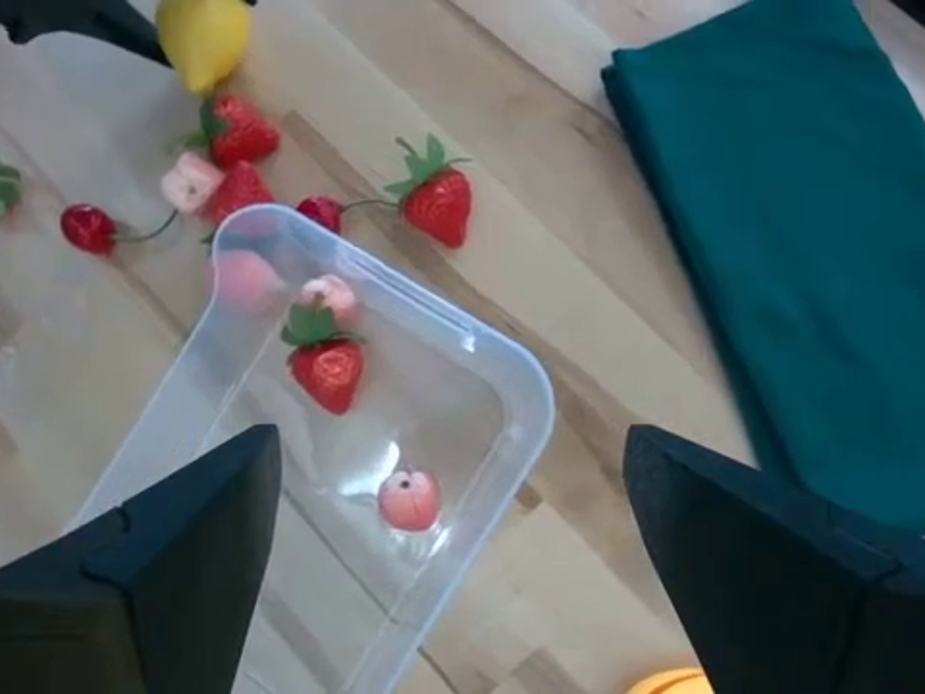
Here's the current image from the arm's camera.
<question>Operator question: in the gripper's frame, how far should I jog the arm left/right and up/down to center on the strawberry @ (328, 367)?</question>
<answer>4.8cm to the left; 5.1cm down</answer>
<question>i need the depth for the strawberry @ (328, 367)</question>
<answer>approx. 27.9cm</answer>
